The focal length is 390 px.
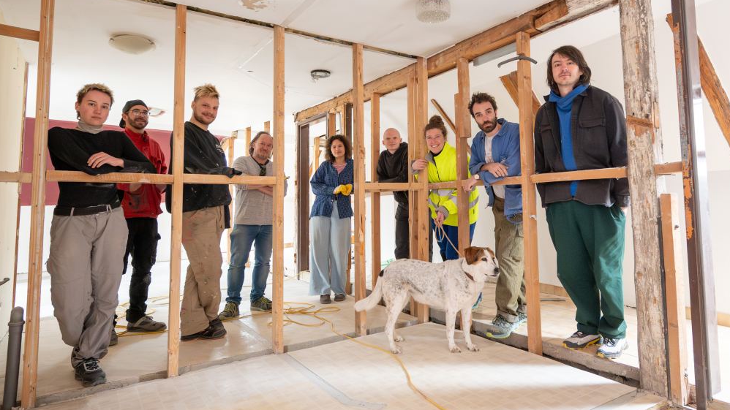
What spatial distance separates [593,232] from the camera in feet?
7.67

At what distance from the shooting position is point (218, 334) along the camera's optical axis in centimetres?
269

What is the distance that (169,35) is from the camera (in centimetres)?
289

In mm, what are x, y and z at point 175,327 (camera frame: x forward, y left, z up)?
(2128, 1062, -684)

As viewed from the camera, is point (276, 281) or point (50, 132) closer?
point (50, 132)

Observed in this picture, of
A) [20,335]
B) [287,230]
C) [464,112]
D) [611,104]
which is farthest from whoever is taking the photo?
[287,230]

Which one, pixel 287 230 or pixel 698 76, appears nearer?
pixel 698 76

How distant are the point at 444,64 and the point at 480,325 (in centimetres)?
205

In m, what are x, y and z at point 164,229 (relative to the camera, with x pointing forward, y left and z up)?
(6.62, 3.49, -0.42)

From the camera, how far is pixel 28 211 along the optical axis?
560 cm

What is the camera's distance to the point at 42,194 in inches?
73.4

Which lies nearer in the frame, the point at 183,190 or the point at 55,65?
the point at 183,190

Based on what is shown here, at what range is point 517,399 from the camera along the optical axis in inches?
73.8

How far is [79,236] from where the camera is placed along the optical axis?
75.4 inches

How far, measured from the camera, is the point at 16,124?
9.04 feet

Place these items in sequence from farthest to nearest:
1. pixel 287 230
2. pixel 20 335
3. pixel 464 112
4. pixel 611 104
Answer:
pixel 287 230 > pixel 464 112 > pixel 611 104 > pixel 20 335

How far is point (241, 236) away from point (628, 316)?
333cm

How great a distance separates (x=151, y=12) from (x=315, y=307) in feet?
8.63

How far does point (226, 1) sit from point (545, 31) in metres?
2.08

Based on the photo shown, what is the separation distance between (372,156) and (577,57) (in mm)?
1742

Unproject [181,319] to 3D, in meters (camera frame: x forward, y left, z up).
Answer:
(2.74, 1.33, -0.82)

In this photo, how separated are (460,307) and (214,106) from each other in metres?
2.08

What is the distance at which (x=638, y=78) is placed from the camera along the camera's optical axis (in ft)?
6.92
